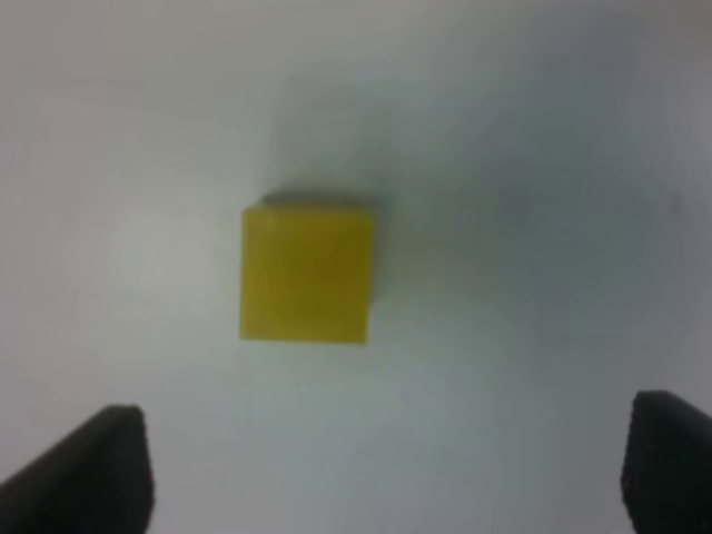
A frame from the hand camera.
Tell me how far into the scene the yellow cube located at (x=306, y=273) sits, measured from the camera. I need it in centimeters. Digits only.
20.8
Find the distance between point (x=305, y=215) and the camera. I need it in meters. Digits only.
0.207
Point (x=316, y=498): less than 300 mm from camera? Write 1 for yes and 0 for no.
1
